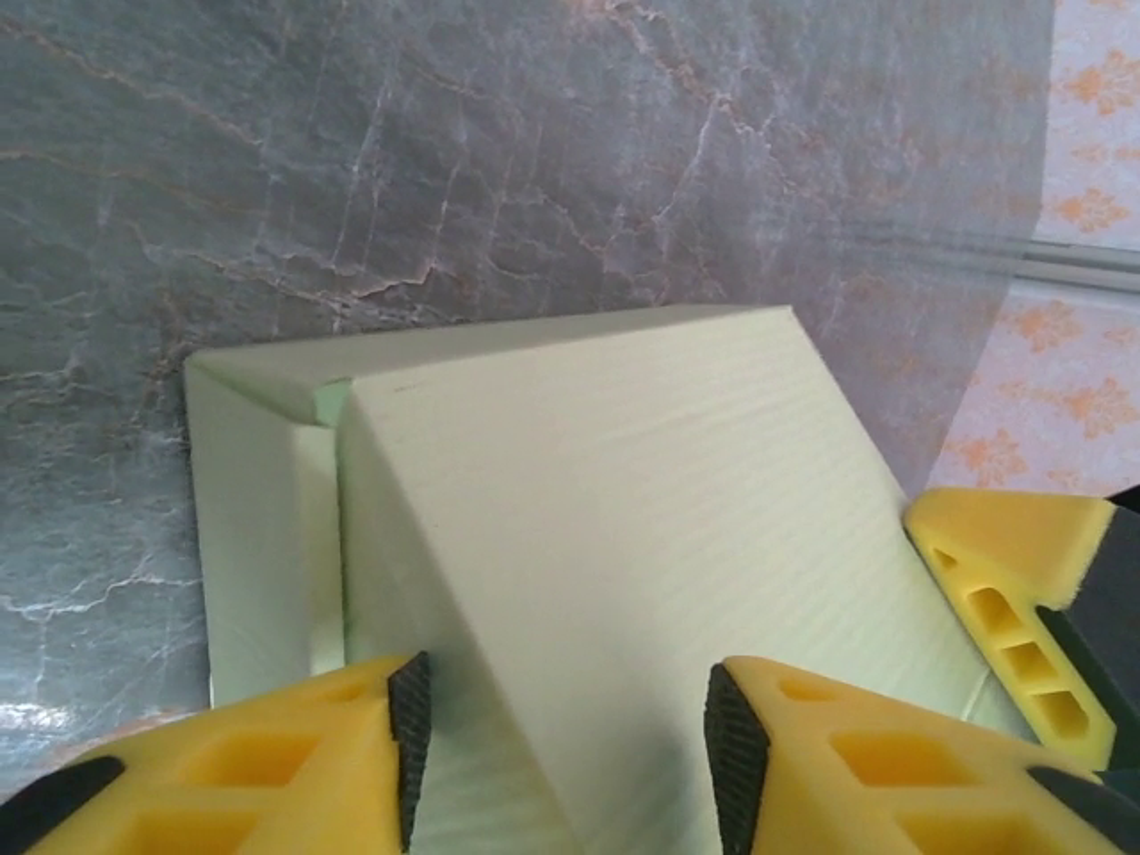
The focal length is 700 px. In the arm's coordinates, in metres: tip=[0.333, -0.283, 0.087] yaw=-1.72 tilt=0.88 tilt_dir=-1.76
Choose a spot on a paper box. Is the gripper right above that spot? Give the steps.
Paper box: at (588, 537)
Spot straight below the gripper: (570, 688)
Gap right in the image ≈ 0.017 m
Gap up in the image ≈ 0.011 m
Image right, in the arm's axes = (cos(yaw), sin(yaw)) = (cos(-1.72), sin(-1.72)) = (-0.149, -0.989)
Image up, in the arm's axes = (-sin(yaw), cos(yaw)) = (0.989, -0.149)
Move = gap right * image right + gap up * image up = 0.017 * (-0.149, -0.989) + 0.011 * (0.989, -0.149) = (0.008, -0.018) m
Goal = tip + move = (0.333, -0.283) + (0.008, -0.018) = (0.341, -0.301) m
Distance to move = sqrt(0.008^2 + (-0.018)^2) = 0.01970 m
Lined up (within 0.02 m)? 0.01970 < 0.02, so yes
